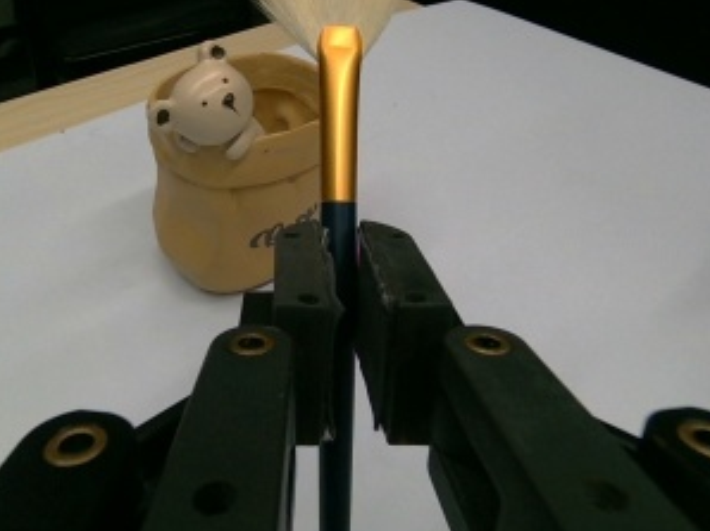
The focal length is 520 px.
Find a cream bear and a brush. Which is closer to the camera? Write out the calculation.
Cream bear: pixel (206, 113), depth ≈ 16.2 cm
Brush: pixel (334, 13), depth ≈ 9.6 cm
Compare the depths: 9.6 < 16.2
Closer to the camera: brush
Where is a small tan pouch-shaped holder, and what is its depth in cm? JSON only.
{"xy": [229, 201], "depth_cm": 19.5}
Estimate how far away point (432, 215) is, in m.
0.275
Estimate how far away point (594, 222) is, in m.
0.274
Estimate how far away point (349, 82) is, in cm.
9.5
